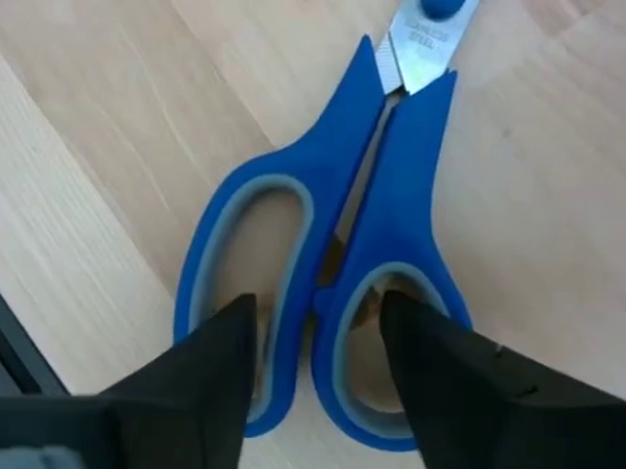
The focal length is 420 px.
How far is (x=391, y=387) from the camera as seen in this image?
0.328 ft

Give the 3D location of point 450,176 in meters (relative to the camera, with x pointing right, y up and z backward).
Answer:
(0.027, 0.012, -0.086)

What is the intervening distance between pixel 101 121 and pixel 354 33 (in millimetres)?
55

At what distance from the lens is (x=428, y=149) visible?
0.084 meters

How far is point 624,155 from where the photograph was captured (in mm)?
85

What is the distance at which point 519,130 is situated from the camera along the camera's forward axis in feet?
0.279

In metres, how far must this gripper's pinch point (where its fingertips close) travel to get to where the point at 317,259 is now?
0.019

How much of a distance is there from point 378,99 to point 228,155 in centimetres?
3.2

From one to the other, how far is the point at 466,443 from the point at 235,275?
0.189 feet

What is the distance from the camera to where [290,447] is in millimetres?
96

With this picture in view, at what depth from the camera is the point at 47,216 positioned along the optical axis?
0.286ft

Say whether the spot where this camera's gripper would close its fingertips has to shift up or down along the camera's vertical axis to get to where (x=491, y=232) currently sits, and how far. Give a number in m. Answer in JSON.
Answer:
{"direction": "up", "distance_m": 0.019}

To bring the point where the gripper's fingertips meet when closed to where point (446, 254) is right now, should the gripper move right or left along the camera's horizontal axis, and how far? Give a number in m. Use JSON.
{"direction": "right", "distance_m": 0.025}

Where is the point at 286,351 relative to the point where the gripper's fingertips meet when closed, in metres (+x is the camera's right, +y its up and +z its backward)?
(-0.008, -0.007, 0.014)

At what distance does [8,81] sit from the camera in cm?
8.6

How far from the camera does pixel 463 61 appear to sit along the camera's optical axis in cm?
8.4

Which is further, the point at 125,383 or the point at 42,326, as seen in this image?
the point at 42,326

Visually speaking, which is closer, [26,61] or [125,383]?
[125,383]

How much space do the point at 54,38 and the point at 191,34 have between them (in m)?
0.030

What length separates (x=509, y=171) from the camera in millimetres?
86

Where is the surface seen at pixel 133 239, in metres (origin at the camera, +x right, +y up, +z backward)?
(-0.038, -0.001, -0.086)

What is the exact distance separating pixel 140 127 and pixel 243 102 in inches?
0.89

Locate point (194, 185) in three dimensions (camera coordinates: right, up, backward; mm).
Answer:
(-25, 10, -87)

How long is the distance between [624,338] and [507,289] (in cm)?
2.5
